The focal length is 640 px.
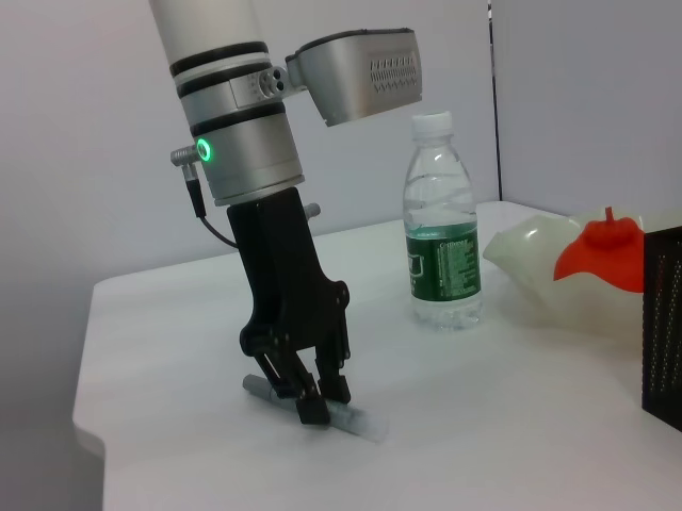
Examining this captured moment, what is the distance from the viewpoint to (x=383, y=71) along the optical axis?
34.4cm

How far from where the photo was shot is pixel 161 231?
2.814 feet

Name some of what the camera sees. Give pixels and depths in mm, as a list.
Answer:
- knife [357, 423]: 411 mm
- bottle [441, 254]: 516 mm
- fruit plate [526, 251]: 605 mm

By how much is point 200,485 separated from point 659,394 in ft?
0.884

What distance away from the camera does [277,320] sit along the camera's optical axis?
368 millimetres

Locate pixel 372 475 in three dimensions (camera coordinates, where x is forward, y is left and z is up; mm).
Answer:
(362, -14, -122)

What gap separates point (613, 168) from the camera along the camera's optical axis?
0.748m

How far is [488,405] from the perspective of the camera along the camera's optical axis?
1.380 feet

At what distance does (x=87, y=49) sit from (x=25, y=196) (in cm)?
19.4

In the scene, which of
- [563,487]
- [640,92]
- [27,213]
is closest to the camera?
[563,487]

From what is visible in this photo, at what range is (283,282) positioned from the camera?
14.42 inches

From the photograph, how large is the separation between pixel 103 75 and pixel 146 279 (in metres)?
0.254

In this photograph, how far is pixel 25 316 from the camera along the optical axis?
0.829 meters

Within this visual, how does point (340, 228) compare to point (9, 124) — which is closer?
point (9, 124)

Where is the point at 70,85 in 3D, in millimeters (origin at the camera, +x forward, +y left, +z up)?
(782, 333, 206)

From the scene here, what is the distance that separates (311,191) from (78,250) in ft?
1.035

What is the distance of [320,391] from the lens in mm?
431

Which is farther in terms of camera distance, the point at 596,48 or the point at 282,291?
the point at 596,48
